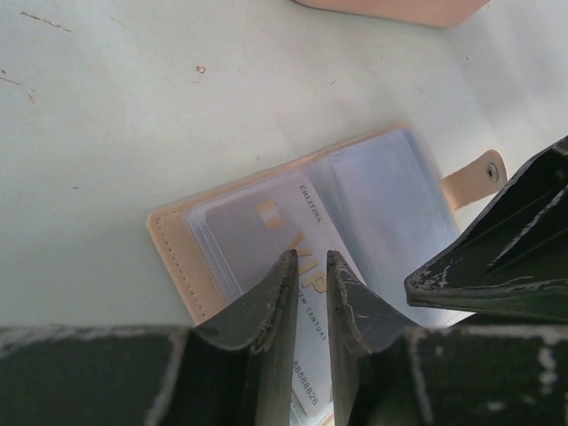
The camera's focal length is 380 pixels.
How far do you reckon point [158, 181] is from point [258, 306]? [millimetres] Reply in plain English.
Taking depth into account, point [158, 181] and point [258, 306] are 82 millimetres apart.
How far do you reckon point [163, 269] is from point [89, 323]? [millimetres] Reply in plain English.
Taking depth into account, point [163, 269] and point [89, 323] are 29 millimetres apart.
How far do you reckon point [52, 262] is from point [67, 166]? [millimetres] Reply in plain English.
Taking depth into account, point [52, 262] and point [67, 166] are 34 millimetres apart.
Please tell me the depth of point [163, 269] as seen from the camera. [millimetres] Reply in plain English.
In this image, the depth of point [163, 269] is roughly 143 millimetres.
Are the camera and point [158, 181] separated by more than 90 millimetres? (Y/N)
Y
